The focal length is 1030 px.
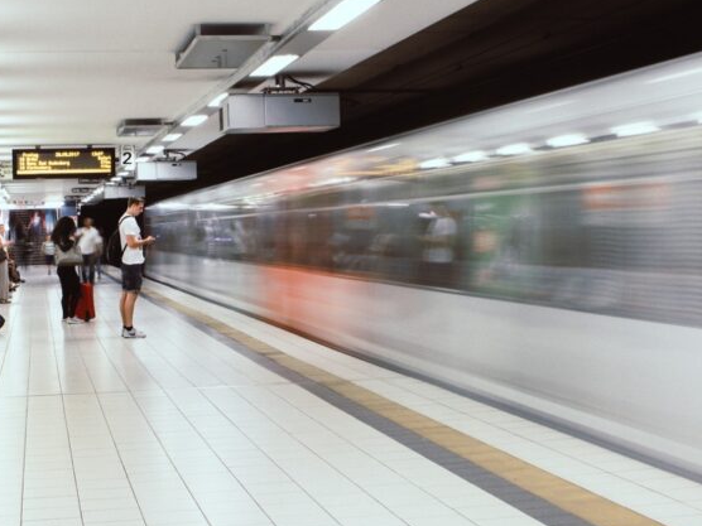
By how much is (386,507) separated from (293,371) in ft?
14.6

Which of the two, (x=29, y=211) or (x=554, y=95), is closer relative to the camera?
(x=554, y=95)

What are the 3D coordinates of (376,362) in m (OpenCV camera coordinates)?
(0.25, 0.95, 9.87)

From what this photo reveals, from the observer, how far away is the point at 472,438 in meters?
6.33

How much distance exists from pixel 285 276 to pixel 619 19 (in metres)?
5.76

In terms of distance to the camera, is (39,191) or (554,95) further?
(39,191)

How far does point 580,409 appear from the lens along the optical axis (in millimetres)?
6350

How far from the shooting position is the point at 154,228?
30.5 meters

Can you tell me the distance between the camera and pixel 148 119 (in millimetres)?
15243

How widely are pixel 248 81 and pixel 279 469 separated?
672cm

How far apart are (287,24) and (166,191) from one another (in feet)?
105

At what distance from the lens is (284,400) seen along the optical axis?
778 centimetres

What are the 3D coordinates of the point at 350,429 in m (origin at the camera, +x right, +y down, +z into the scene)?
(0.00, 1.07, 6.67)

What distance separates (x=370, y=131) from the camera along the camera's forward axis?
21.0 metres

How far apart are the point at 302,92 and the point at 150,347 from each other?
345cm

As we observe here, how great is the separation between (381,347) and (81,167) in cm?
969

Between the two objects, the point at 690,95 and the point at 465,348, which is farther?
the point at 465,348

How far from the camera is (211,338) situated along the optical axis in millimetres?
12193

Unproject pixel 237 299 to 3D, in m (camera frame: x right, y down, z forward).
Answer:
(-1.89, 0.61, 17.27)

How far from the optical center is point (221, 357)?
409 inches

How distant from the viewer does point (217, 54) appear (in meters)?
9.27

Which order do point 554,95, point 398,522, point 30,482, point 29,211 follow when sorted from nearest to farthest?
point 398,522 < point 30,482 < point 554,95 < point 29,211

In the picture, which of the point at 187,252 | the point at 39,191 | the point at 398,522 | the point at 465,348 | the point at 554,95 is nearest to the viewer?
the point at 398,522
